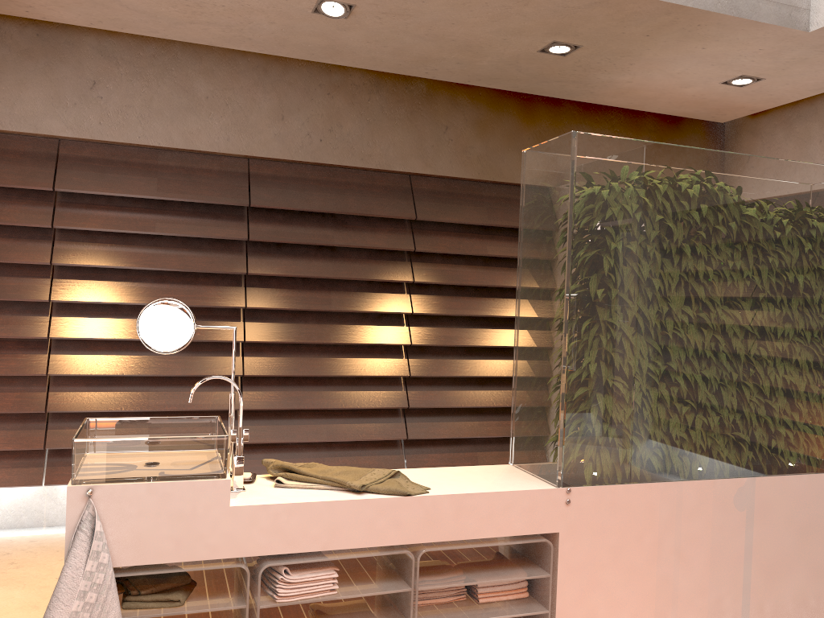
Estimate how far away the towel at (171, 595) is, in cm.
211.7
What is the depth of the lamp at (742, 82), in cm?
392.7
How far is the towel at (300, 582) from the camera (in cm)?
222.3
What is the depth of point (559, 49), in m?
3.52
